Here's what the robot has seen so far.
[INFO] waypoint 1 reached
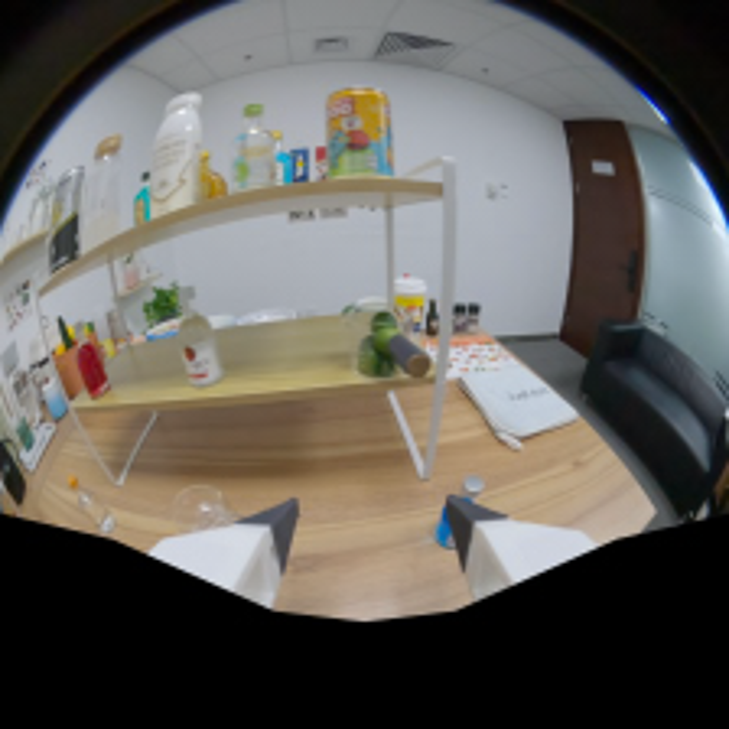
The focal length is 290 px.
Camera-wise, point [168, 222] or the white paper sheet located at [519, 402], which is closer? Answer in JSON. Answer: {"answer": "point [168, 222]"}
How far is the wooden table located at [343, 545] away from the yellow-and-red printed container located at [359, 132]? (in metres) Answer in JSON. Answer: {"answer_m": 0.384}
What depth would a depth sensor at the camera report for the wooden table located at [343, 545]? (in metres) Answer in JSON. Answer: {"answer_m": 0.263}
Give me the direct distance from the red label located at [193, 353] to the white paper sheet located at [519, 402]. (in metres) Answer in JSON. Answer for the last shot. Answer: {"answer_m": 0.485}
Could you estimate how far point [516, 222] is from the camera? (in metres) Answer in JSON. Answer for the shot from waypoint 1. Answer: {"answer_m": 1.944}
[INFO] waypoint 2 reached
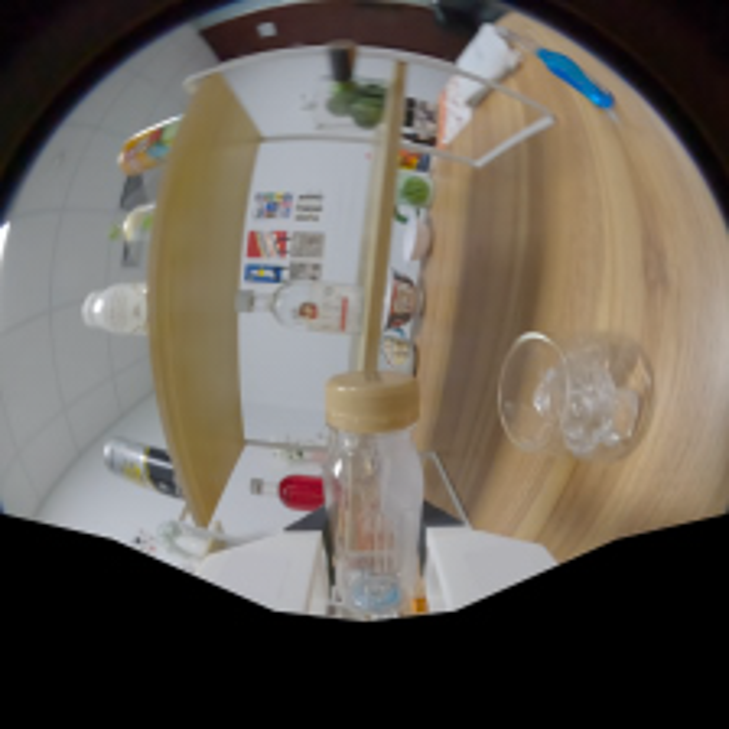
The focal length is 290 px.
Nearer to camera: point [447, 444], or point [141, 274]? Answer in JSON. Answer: {"answer": "point [447, 444]"}
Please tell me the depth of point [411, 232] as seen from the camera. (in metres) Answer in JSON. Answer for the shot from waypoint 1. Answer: {"answer_m": 1.900}
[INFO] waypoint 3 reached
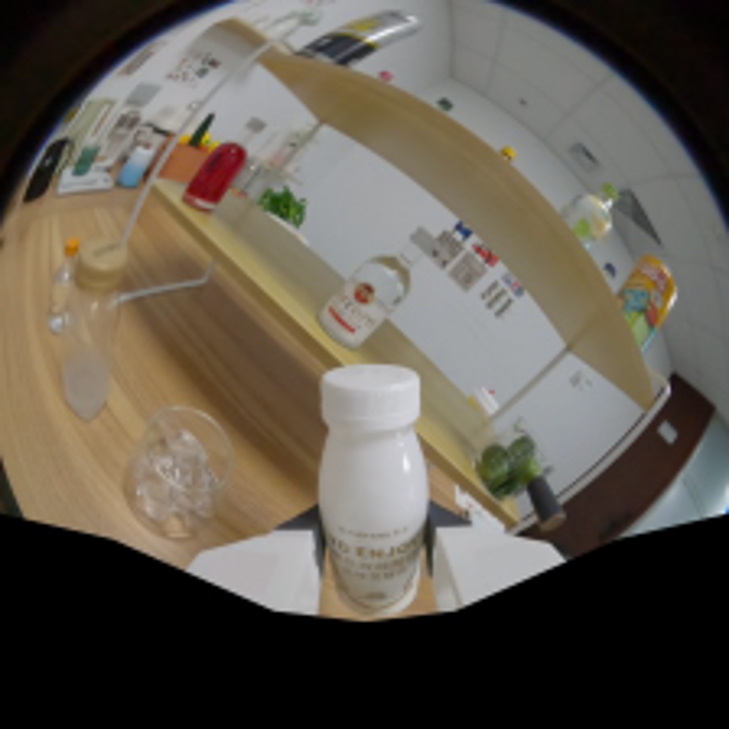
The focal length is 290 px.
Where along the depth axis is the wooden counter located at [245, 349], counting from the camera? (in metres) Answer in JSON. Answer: {"answer_m": 0.377}
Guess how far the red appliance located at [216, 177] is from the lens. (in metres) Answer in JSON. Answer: {"answer_m": 0.175}
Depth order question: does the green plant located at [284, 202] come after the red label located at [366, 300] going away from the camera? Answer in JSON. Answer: {"answer": true}
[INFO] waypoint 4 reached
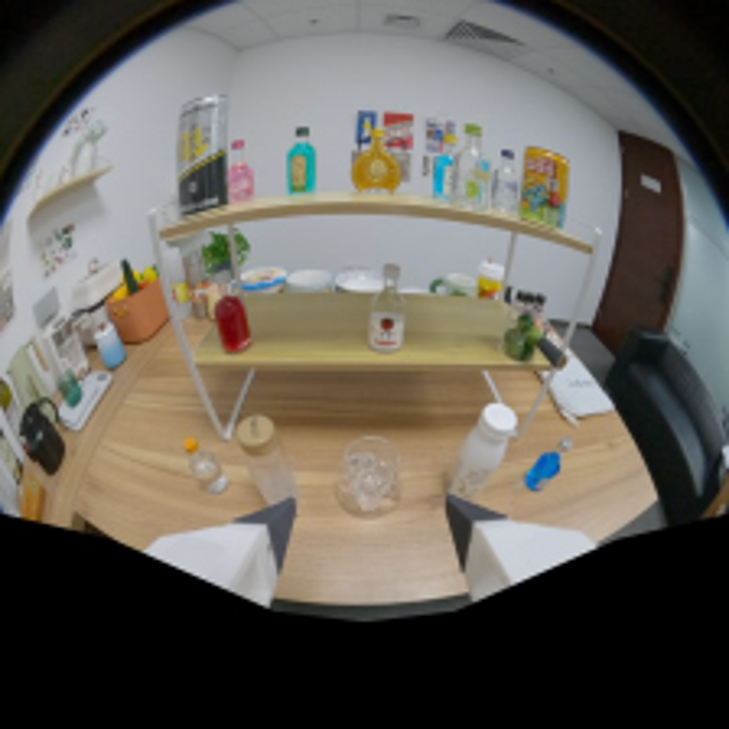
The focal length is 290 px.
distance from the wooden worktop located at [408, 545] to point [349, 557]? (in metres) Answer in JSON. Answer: {"answer_m": 0.072}
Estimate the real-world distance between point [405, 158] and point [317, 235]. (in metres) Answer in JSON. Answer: {"answer_m": 0.869}
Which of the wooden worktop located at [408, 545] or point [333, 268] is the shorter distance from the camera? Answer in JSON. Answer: {"answer": "wooden worktop located at [408, 545]"}
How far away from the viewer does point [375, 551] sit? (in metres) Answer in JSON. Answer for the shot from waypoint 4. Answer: {"answer_m": 0.286}
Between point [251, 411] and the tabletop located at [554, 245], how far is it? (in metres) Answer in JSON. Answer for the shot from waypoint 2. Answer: {"answer_m": 2.183}
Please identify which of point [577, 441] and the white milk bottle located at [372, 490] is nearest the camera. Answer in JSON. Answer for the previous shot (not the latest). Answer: {"answer": "white milk bottle located at [372, 490]"}
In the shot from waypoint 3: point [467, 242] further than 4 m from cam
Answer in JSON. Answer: {"answer": false}
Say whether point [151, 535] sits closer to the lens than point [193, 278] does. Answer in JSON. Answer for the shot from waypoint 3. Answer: {"answer": true}
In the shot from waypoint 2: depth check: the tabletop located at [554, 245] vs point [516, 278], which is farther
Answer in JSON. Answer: {"answer": "point [516, 278]"}
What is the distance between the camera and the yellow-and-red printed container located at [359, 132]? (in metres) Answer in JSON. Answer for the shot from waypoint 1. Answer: {"answer_m": 0.158}
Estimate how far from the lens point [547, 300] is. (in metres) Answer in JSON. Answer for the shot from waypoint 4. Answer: {"answer_m": 2.243}
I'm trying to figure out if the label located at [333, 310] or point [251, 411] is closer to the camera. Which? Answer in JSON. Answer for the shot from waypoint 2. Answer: {"answer": "label located at [333, 310]"}
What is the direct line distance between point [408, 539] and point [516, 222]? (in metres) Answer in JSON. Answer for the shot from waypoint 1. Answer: {"answer_m": 2.519}
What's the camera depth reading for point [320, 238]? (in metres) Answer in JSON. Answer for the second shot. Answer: {"answer_m": 1.830}
